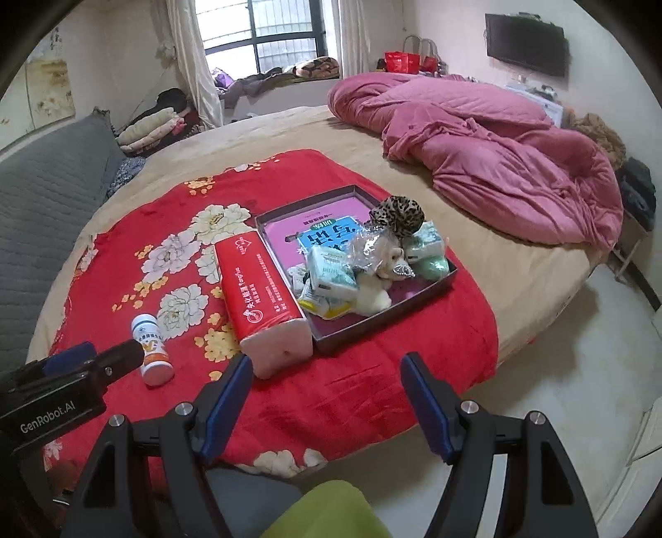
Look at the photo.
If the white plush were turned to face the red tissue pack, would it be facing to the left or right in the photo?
left
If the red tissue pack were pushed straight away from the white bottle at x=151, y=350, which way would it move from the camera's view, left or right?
right
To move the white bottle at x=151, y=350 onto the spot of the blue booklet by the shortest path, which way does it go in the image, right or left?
right
